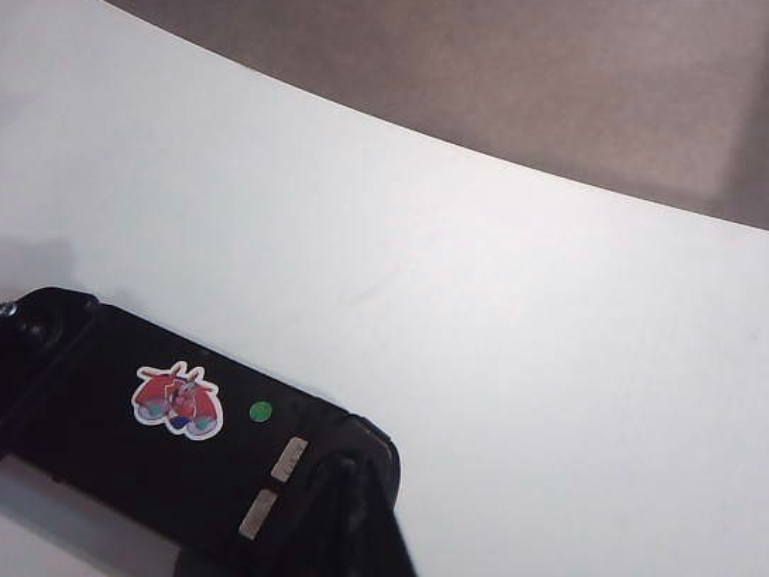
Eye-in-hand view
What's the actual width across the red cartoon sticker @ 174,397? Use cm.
2.8 centimetres

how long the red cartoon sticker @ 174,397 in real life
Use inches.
1.6 inches

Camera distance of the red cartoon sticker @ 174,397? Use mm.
303 millimetres

